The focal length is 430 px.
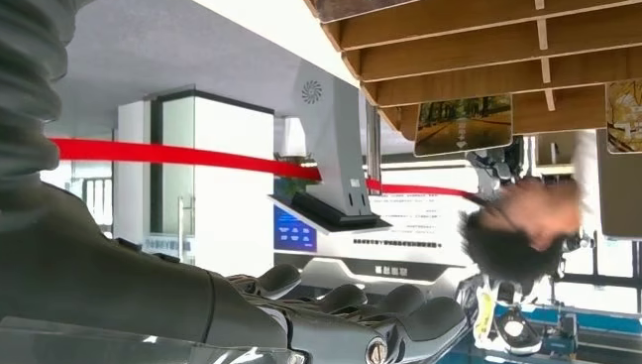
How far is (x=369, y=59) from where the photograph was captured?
285 mm

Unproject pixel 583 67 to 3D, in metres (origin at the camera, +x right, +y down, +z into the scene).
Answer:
(0.149, -0.065, 0.234)

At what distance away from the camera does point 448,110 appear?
0.280 metres

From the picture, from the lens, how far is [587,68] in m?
0.232

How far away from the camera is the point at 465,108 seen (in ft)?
0.900

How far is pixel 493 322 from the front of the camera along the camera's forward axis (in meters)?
2.165

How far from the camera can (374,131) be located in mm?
2148

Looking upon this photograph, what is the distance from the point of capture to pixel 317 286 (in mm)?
8728

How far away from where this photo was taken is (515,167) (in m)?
1.999

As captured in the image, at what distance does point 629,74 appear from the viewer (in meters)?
0.219
